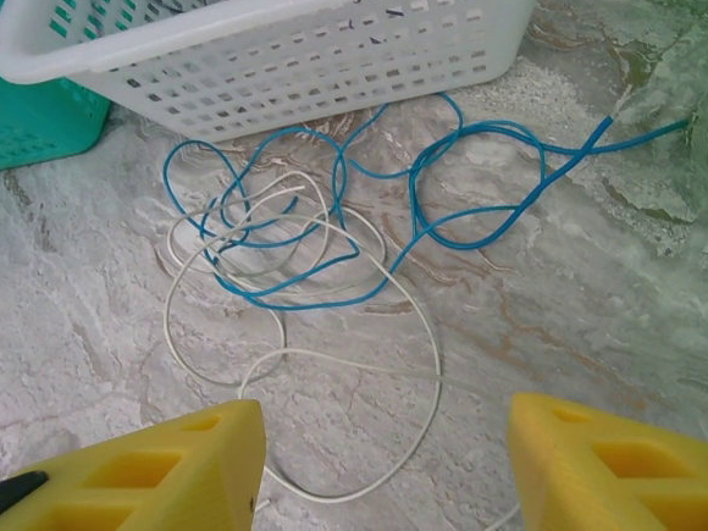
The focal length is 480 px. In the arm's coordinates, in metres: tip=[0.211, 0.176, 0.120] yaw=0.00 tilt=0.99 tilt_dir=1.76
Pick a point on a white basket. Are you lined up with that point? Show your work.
White basket: at (391, 23)
Going straight down, the gripper lands at: (462, 461)
Offset right in the image: about -0.003 m
Offset up in the image: about 0.156 m
Image right, in the arm's axes = (cos(yaw), sin(yaw)) = (cos(0.00), sin(0.00)) = (1.000, 0.000)
Image up, in the arm's axes = (-sin(yaw), cos(yaw)) = (0.000, 1.000)
Move = offset right * image right + offset up * image up = -0.003 * (1.000, 0.000) + 0.156 * (0.000, 1.000) = (-0.003, 0.156) m
Goal = tip + move = (0.211, 0.176) + (-0.003, 0.156) = (0.208, 0.332) m
Distance to move = sqrt((-0.003)^2 + 0.156^2) = 0.156 m
Lined up (within 0.02 m)? 0.156 >= 0.02, so no
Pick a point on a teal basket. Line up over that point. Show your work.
Teal basket: at (49, 121)
Going straight down, the gripper lands at: (462, 461)
Offset right in the image: about -0.226 m
Offset up in the image: about 0.192 m
Image right, in the arm's axes = (cos(yaw), sin(yaw)) = (cos(0.00), sin(0.00)) = (1.000, 0.000)
Image up, in the arm's axes = (-sin(yaw), cos(yaw)) = (0.000, 1.000)
Move = offset right * image right + offset up * image up = -0.226 * (1.000, 0.000) + 0.192 * (0.000, 1.000) = (-0.226, 0.192) m
Goal = tip + move = (0.211, 0.176) + (-0.226, 0.192) = (-0.015, 0.368) m
Distance to move = sqrt((-0.226)^2 + 0.192^2) = 0.297 m
Lined up before moving (within 0.02 m)? 0.297 >= 0.02, so no
